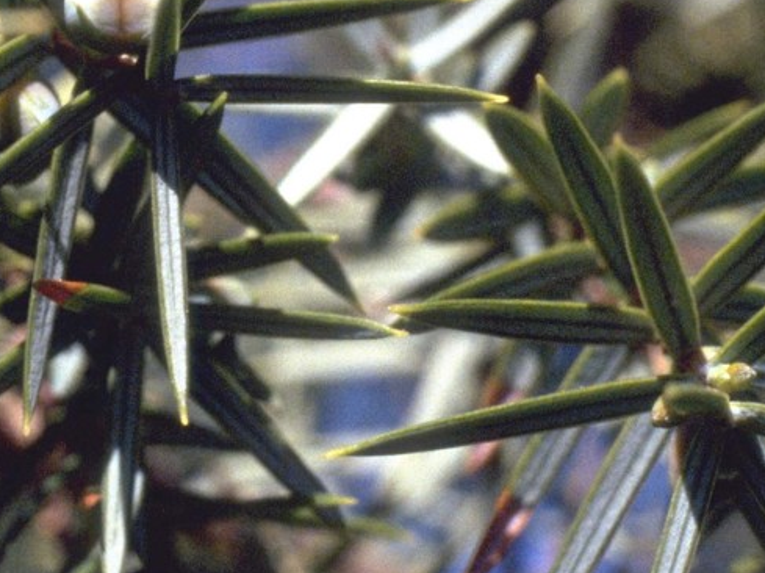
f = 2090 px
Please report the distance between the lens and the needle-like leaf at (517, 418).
Depth: 0.107 m.

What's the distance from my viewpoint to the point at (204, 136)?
Somewhere near 0.107 m.

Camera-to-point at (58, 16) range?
About 0.108 m from the camera.

